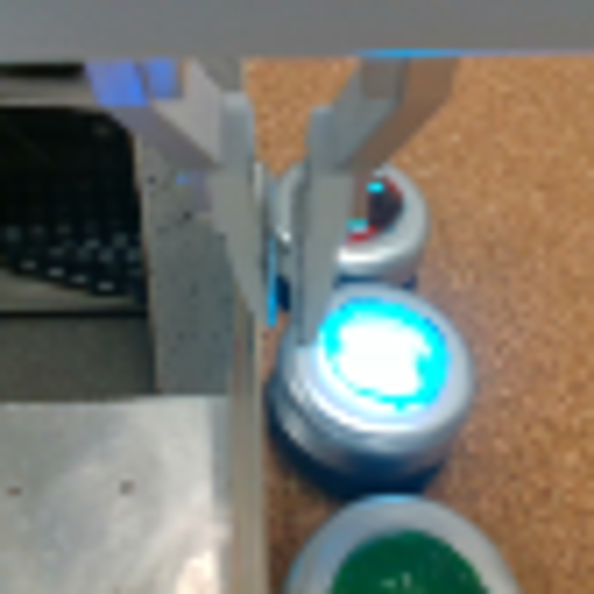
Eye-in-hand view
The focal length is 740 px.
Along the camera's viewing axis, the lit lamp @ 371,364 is 245 mm out.
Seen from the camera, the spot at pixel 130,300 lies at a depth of 1287 mm.
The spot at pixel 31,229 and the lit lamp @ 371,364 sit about 1257 mm from each other.
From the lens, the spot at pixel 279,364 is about 256 mm away.
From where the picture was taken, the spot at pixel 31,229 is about 1378 mm away.
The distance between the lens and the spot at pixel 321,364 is 246 mm.
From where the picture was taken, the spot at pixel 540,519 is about 259 mm away.
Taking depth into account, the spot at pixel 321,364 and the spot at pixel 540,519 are 94 mm apart.
